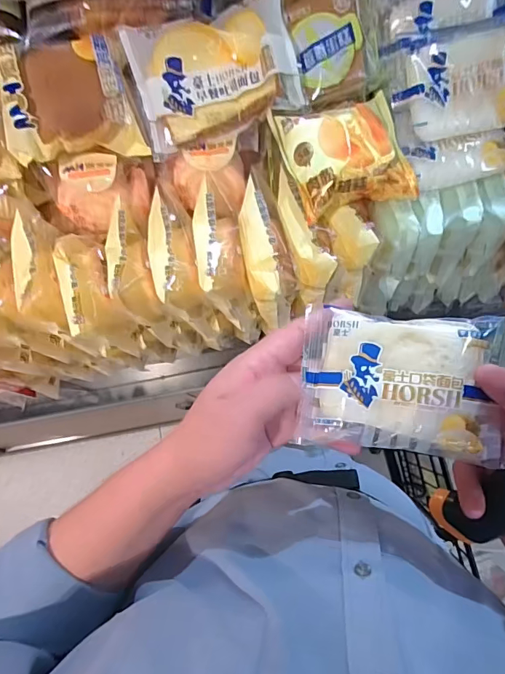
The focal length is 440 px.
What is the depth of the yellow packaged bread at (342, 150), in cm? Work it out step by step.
Endpoints: (285, 169), (397, 138)
Real span ≈ 10.0 cm
Span in pixels = √((397 - 285)² + (169 - 138)²) = 116 px
Distance = focal length × real span / span in pixels = 440 × 10.0 / 116 = 37.9 cm
